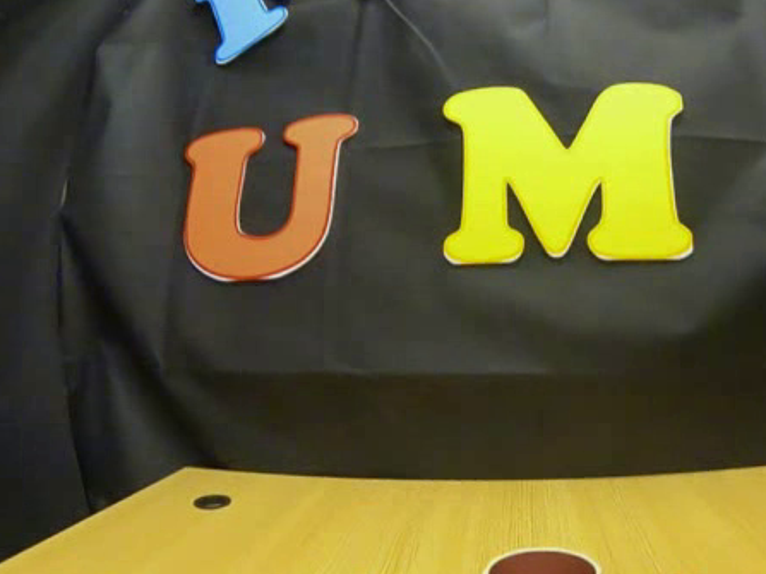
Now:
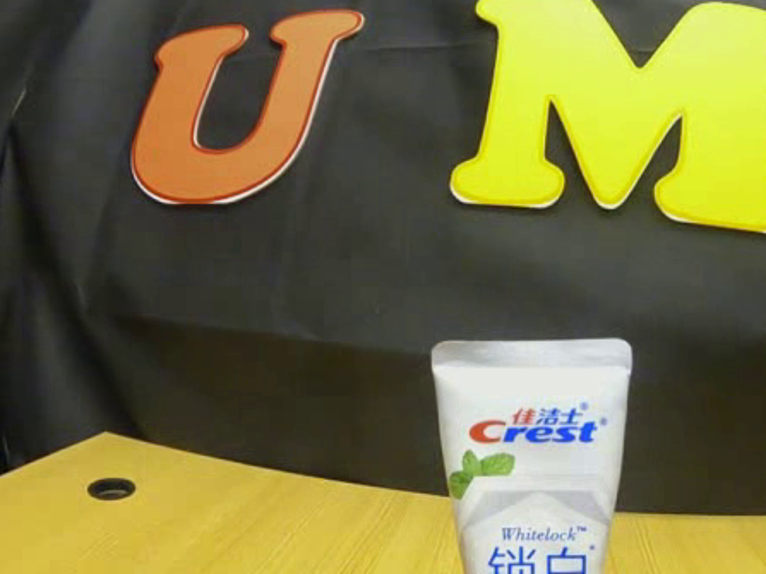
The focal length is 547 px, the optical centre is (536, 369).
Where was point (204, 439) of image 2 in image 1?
[278, 457]
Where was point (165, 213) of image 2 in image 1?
[223, 288]
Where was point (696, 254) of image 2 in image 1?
[624, 281]
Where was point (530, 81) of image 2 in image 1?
[490, 168]
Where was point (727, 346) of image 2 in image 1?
[657, 345]
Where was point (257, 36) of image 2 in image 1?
[273, 138]
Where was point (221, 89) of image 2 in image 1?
[252, 185]
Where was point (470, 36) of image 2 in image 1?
[442, 135]
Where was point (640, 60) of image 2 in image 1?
[567, 142]
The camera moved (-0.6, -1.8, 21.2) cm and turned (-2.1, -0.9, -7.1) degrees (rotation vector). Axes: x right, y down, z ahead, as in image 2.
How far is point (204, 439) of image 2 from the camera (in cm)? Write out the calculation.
Match in image 1: (278, 457)
Lens distortion: too large to triangulate
Estimated depth ≈ 53.8 cm
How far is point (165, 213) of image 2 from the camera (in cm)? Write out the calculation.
Match in image 1: (223, 288)
Lens distortion: too large to triangulate
Estimated depth ≈ 48.9 cm
